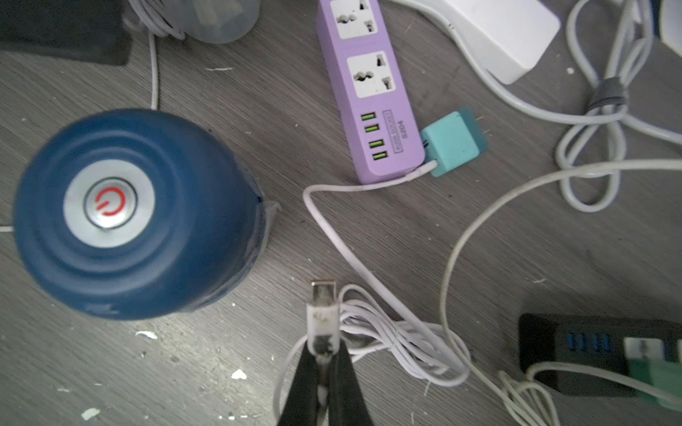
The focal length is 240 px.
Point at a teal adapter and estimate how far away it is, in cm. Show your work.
Pixel: (452, 144)
Endpoints: (439, 119), (463, 164)
Size in pixels = √((463 - 439)² + (164 - 119)²) = 51 px
Physical size ≈ 4.0 cm
Depth = focal length × physical size / size in pixels = 240 × 4.0 / 51 = 18.8 cm
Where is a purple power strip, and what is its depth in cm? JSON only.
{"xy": [373, 96], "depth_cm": 19.0}
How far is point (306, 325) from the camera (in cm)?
19.4
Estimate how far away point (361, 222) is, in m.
0.21
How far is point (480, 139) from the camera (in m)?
0.20
